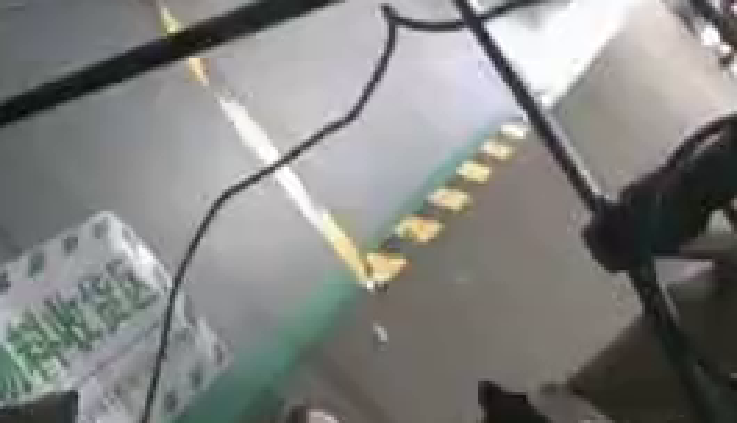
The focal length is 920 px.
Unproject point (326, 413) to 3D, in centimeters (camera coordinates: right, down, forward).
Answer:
(-5.0, 22.5, 104.2)

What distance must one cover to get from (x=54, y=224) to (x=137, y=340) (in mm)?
144

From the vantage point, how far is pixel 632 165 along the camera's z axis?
2.730 meters

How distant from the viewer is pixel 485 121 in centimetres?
209.7

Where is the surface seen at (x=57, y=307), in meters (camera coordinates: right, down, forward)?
(-0.292, 0.090, 0.836)

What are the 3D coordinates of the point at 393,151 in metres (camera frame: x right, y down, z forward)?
(0.038, -0.104, 1.620)

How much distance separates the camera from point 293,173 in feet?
4.301

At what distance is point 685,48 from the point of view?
501.2 cm

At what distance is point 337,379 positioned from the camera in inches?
43.30

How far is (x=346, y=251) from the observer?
4.248 ft

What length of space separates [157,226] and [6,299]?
0.816ft

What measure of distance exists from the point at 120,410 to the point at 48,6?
55.0 centimetres

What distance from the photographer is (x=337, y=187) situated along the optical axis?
1.383 metres

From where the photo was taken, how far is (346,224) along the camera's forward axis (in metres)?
1.339

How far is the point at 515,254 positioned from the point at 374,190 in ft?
1.284

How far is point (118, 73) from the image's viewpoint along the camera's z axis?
70.1cm
